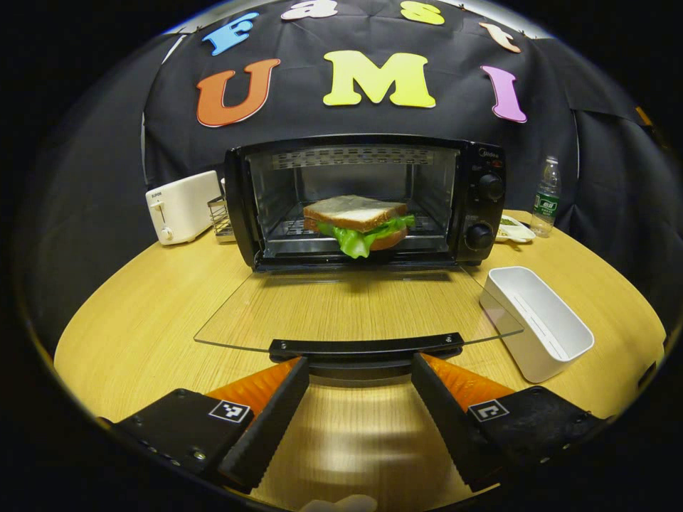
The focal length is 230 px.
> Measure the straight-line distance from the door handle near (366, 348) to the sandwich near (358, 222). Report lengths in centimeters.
14.6 cm
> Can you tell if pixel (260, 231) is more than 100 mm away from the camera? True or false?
True
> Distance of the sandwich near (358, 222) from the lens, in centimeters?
23.8 cm
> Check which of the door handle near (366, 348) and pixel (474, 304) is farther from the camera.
Pixel (474, 304)
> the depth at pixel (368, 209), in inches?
10.5 in
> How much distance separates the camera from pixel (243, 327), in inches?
8.7 in
